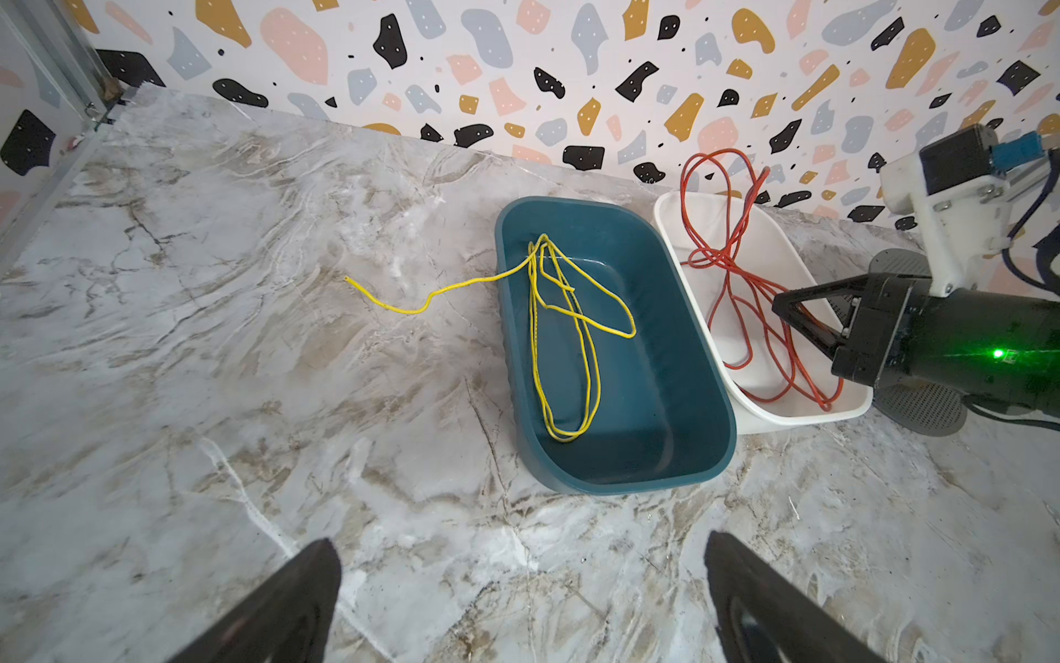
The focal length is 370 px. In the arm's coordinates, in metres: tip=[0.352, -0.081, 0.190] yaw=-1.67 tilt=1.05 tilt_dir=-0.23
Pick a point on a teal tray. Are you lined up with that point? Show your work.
Teal tray: at (660, 368)
Where the gripper would land if it went straight down: (454, 590)
Gap right in the picture ≈ 0.169 m
Gap up in the picture ≈ 0.161 m
Picture right, in the arm's axes = (cos(yaw), sin(yaw)) = (cos(-1.67), sin(-1.67)) = (-0.099, -0.995)
Picture up, in the arm's axes = (-sin(yaw), cos(yaw)) = (0.995, -0.099)
Move = gap right × picture right + gap up × picture up = 0.169 × (-0.099, -0.995) + 0.161 × (0.995, -0.099) = (0.143, -0.184) m
Target = tip + move = (0.352, -0.081) + (0.143, -0.184) = (0.495, -0.265) m
Length of the move = √(0.143² + (-0.184)²) = 0.233 m
Lined up (within 0.02 m)? 0.233 ≥ 0.02, so no
